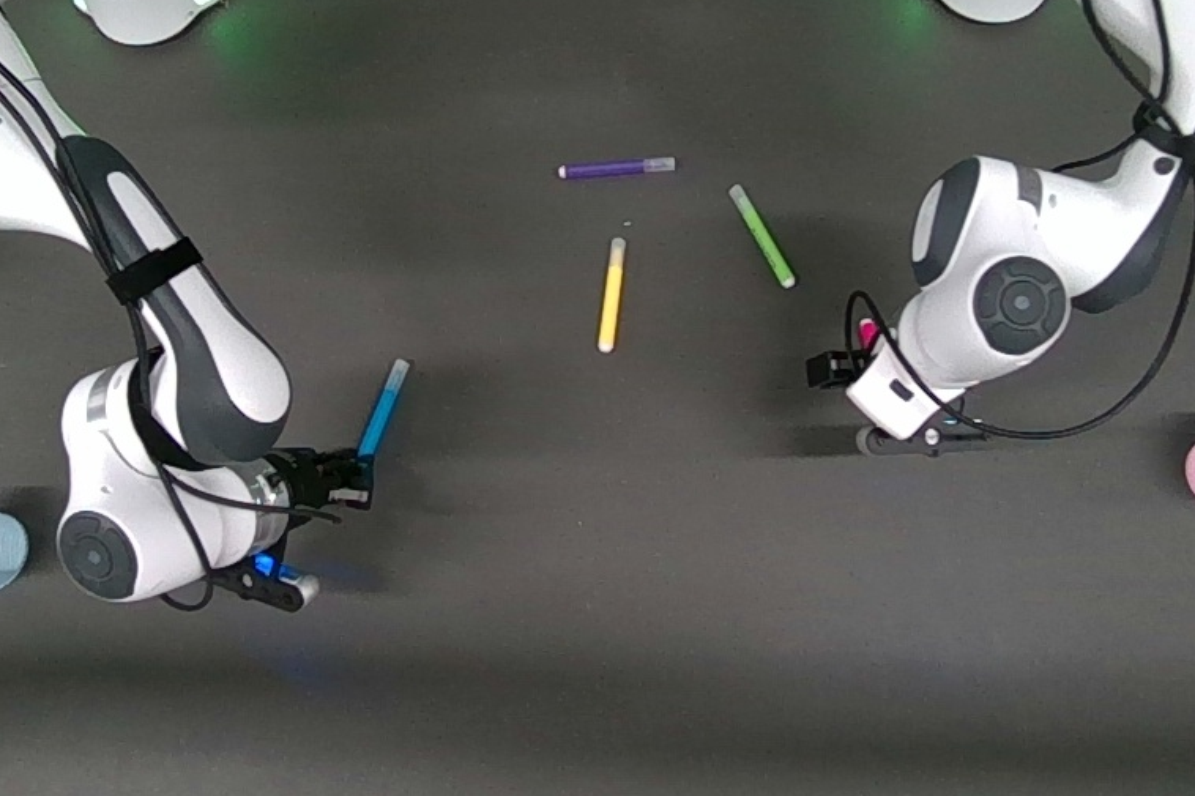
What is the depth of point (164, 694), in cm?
99.9
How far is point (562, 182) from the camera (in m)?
1.176
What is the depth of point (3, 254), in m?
1.174
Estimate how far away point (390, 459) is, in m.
1.069
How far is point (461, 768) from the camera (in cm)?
96.7
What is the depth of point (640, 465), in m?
1.062
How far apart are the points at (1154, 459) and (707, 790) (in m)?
0.557
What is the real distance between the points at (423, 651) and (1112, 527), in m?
0.689
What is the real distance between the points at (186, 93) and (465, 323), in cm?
45.8
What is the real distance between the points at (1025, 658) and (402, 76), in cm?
91.8
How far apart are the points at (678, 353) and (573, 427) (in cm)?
14.0
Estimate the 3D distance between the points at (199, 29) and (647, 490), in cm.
78.8
